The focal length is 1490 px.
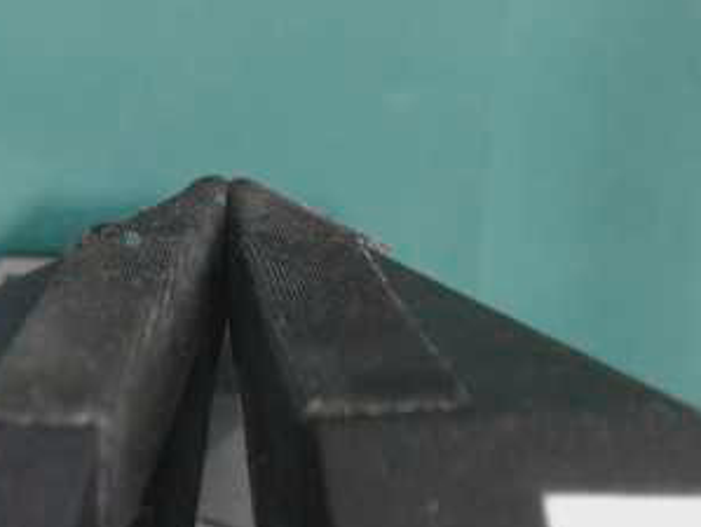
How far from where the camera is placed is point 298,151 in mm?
402

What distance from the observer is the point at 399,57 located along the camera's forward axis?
396mm

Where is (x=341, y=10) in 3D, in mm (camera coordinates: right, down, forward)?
(-2, -66, 390)

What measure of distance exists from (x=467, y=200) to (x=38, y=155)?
117 millimetres

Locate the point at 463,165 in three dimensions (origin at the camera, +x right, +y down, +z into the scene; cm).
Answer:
(3.0, -2.7, 40.8)

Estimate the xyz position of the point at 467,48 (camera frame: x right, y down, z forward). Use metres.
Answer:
(0.031, -0.057, 0.398)

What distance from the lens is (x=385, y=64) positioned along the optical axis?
1.300 feet

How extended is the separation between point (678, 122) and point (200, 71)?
0.130 m

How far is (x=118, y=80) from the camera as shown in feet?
1.276

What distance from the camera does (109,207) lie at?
1.310 feet

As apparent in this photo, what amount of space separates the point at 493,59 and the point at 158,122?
0.298ft

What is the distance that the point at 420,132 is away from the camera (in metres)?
0.404

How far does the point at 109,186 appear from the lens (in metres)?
0.398

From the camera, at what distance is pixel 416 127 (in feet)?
1.323

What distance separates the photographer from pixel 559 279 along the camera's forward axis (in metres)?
0.423
